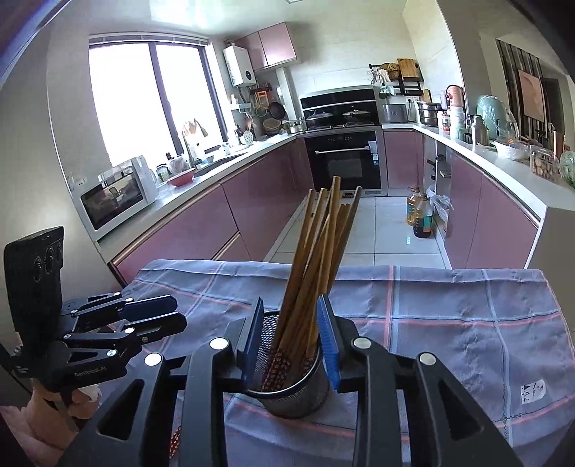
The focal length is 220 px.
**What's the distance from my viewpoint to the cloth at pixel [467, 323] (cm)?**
21 cm

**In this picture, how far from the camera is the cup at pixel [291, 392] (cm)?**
14 cm

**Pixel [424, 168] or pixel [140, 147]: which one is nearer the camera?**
pixel [140, 147]

